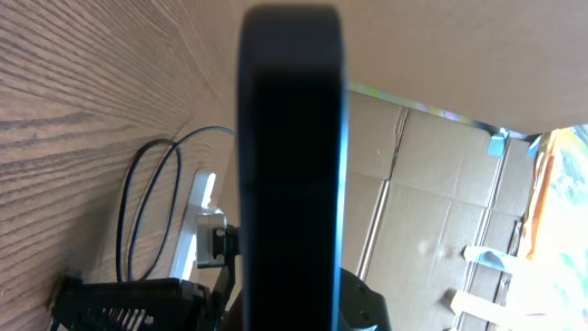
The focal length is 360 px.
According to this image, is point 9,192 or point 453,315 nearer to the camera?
point 9,192

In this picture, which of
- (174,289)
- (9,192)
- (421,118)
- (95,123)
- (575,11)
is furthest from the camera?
(421,118)

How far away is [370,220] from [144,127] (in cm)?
80.8

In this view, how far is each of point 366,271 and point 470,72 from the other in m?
0.617

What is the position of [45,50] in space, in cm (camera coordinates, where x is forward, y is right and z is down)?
(17.8, -12.5, -5.7)

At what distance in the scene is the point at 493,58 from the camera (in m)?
0.577

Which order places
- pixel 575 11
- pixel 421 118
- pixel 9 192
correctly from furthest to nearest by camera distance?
pixel 421 118 > pixel 575 11 > pixel 9 192

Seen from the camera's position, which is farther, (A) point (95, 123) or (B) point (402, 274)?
(B) point (402, 274)

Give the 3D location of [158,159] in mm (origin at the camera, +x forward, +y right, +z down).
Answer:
(393, -148, -6)

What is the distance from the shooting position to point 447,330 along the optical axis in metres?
1.048

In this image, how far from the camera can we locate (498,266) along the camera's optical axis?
1.045 m

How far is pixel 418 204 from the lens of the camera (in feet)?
3.388

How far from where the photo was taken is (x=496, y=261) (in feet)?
3.427

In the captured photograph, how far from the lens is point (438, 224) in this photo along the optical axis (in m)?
1.036

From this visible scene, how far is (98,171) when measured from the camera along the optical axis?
0.870ft

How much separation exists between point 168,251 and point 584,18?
0.631 meters

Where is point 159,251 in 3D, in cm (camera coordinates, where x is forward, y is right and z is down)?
(49.7, -18.5, 11.8)

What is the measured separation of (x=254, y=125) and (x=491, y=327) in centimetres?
125.3

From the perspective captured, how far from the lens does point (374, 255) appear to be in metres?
1.036

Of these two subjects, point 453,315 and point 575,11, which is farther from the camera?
point 453,315

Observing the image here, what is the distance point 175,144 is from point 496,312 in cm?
106.1

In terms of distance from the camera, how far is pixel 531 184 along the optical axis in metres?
1.040

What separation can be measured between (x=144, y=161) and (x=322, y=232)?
13.20 inches
